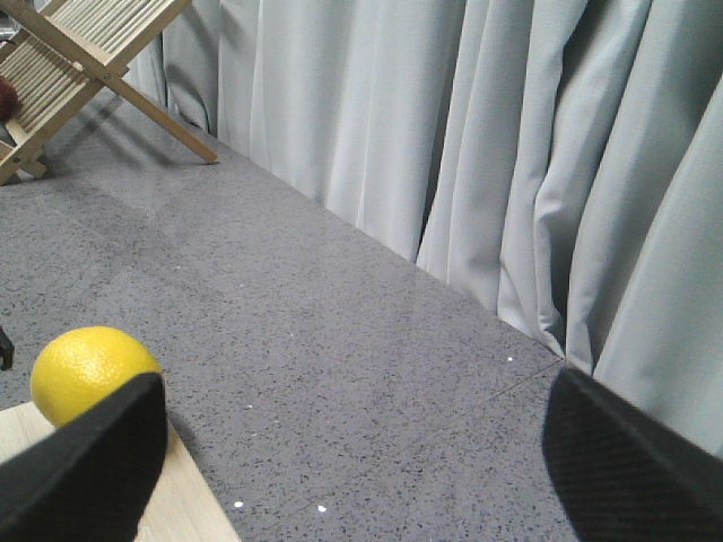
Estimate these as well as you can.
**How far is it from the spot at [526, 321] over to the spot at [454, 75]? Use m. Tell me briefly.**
The spot at [526, 321] and the spot at [454, 75] sit about 0.260m from each other.

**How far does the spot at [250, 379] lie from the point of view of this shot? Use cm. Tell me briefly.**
Relative to the camera, the spot at [250, 379] sits at a depth of 43.4cm.

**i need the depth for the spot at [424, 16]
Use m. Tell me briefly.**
In camera coordinates, the spot at [424, 16] has a depth of 0.548m.

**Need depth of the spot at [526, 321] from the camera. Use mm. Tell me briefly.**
The spot at [526, 321] sits 530mm from the camera.

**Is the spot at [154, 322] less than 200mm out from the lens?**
no

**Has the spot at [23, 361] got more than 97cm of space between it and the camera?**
no

